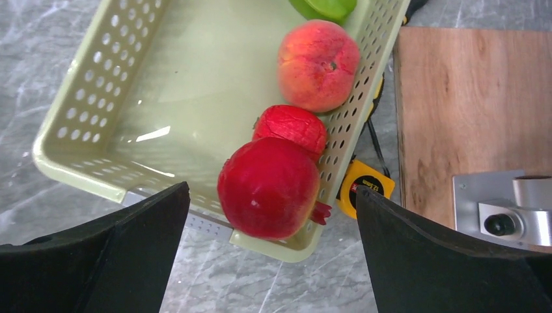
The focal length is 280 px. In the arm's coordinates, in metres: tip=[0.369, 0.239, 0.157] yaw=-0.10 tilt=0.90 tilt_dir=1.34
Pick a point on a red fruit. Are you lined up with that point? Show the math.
Red fruit: pixel (286, 122)
Where the gripper would land, going straight down: (264, 185)
Gap right in the image: about 0.023 m
Gap up in the image: about 0.048 m
Image right, in the arm's axes = (cos(yaw), sin(yaw)) = (cos(-0.10), sin(-0.10)) = (0.995, -0.100)
Image up, in the arm's axes = (-sin(yaw), cos(yaw)) = (0.100, 0.995)
Move = gap right * image right + gap up * image up = 0.023 * (0.995, -0.100) + 0.048 * (0.100, 0.995) = (0.028, 0.045) m
Target = tip + move = (0.369, 0.239) + (0.028, 0.045) = (0.397, 0.284) m
Distance to move = sqrt(0.028^2 + 0.045^2) = 0.053 m
Lined up (within 0.02 m)? 0.053 >= 0.02, so no
